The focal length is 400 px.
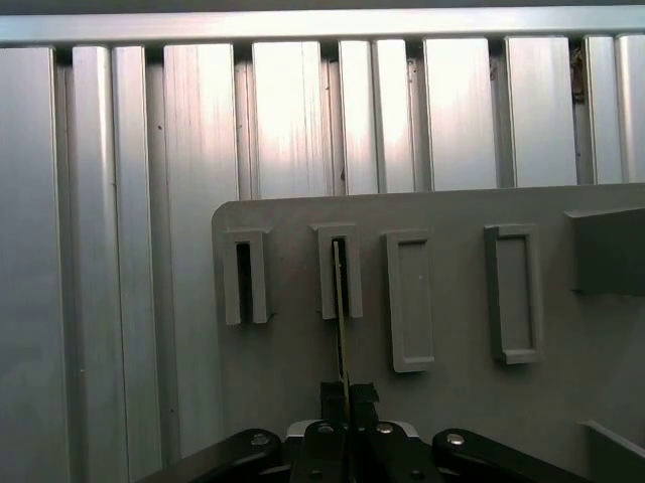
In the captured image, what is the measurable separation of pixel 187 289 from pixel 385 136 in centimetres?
11.3

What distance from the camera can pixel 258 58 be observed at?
182 millimetres

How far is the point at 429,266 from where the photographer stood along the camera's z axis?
0.567 ft

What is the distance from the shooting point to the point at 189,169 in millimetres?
179

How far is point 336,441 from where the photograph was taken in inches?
4.18

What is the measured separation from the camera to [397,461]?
0.315ft

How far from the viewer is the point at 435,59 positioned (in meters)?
0.186

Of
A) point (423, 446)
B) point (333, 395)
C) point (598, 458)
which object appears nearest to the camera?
point (423, 446)

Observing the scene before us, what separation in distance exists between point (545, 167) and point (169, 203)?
175 mm

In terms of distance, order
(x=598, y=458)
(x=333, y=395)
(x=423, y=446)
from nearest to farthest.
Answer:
(x=423, y=446), (x=333, y=395), (x=598, y=458)

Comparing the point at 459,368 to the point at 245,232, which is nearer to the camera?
the point at 245,232

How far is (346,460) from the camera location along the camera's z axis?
3.86 inches

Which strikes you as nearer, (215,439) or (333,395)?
(333,395)

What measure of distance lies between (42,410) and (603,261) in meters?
0.247

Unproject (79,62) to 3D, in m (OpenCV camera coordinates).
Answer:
(-0.109, -0.083, 0.178)

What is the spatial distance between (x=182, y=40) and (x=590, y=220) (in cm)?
19.8

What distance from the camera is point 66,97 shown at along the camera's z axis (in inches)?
7.08

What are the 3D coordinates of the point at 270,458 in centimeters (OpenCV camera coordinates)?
(-1.3, 5.3, 10.0)

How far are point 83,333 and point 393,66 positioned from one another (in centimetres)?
18.5

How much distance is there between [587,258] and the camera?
17.3cm

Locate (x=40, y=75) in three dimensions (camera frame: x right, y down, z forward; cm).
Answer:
(-12.5, -7.7, 17.7)

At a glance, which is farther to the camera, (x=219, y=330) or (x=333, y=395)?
(x=219, y=330)

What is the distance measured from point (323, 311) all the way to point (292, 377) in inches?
1.36
